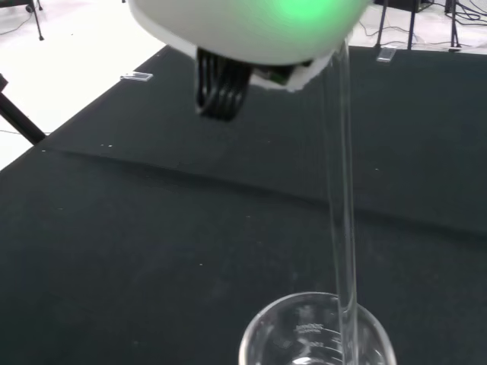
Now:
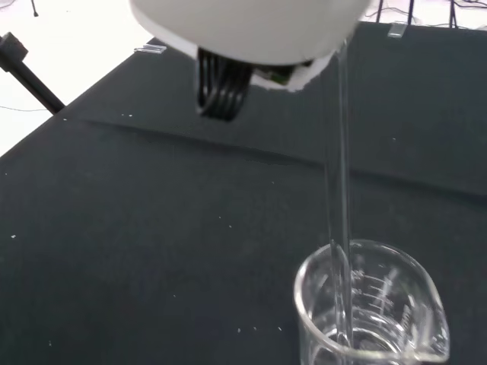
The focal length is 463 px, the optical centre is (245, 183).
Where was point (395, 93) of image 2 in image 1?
[379, 120]
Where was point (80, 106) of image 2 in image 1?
[60, 137]
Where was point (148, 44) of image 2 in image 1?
[135, 71]
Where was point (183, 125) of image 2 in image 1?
[162, 155]
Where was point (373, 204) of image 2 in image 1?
[351, 239]
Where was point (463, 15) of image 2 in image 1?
[464, 33]
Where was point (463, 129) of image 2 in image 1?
[448, 158]
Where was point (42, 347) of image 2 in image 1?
out of view
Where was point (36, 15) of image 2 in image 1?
[41, 39]
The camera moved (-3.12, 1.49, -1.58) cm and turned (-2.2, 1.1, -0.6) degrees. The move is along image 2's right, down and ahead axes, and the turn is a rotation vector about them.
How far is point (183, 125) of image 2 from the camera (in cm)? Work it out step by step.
Match in image 1: (162, 155)
Lens distortion: small
With the camera's turn undone = (162, 155) rotated by (2.2, -1.1, 0.6) degrees = (153, 136)
Disparity in x = 153 - 183 = -30 px
Pixels from centre = 153 - 245 = -92 px
Depth = (focal length × move right - pixels from centre × move ahead) / disparity = (463 × (-3.12) - (-92) × (-1.58)) / (-30) = (-1444.56 - 145.36) / (-30) = -1589.92 / (-30) = 53.0 cm
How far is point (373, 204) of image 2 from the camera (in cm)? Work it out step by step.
Match in image 1: (351, 239)
Lens distortion: small
With the camera's turn undone = (351, 239) rotated by (2.2, -1.1, 0.6) degrees = (341, 222)
Disparity in x = 341 - 373 = -32 px
Pixels from centre = 341 - 245 = 96 px
Depth = (focal length × move right - pixels from centre × move ahead) / disparity = (463 × (-3.12) - 96 × (-1.58)) / (-32) = (-1444.56 - (-151.68)) / (-32) = -1292.88 / (-32) = 40.4 cm
